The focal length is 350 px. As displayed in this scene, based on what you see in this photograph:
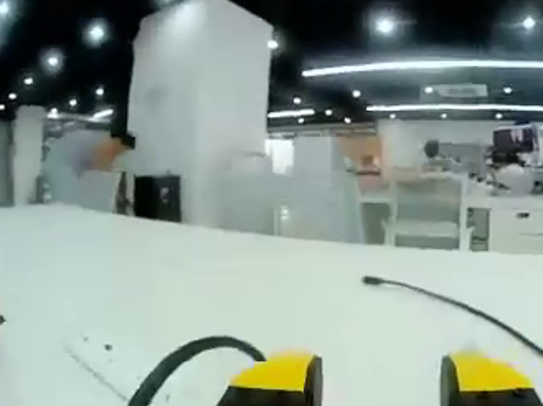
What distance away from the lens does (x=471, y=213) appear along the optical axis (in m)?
1.789

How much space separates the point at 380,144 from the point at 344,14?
1.878 metres

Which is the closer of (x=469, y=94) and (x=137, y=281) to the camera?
(x=137, y=281)

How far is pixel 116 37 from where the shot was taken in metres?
4.188

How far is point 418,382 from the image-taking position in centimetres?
23.9

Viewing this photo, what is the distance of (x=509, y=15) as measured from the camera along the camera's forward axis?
2.803 meters

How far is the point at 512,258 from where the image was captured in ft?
1.875

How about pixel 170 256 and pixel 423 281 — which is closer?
pixel 423 281

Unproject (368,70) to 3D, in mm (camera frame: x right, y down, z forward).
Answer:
(1317, -1905, 4594)

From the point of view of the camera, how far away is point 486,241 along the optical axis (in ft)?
5.778

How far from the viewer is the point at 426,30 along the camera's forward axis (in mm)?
3672

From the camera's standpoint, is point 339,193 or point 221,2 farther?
point 221,2

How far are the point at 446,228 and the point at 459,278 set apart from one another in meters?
1.465

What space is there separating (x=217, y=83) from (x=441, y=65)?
311.1cm

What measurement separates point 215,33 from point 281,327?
9.678 feet

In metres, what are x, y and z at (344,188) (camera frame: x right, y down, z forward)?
(0.224, -0.043, 1.064)

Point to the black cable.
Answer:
(149, 385)

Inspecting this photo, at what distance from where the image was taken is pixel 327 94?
5.110m
